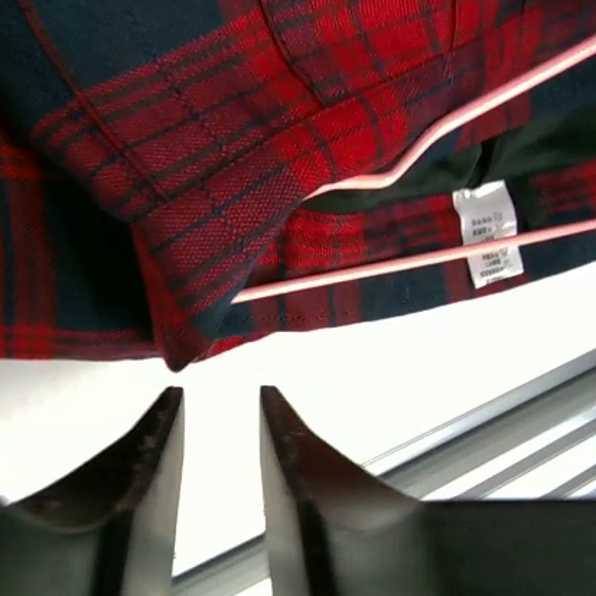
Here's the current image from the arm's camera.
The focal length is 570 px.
Taking error as where the robot ended minus where it should be, in image x increasing rightward: if it should be at the hem at (172,349) but ended at the white label at (485,234), is the error positive or negative? Positive
Which of the image's two halves, right or left, should you print if you want the white label at (485,234) in the print? Right
Would the hem at (172,349) be cut away before the middle if you cropped the photo bit by bit from its left side? Yes
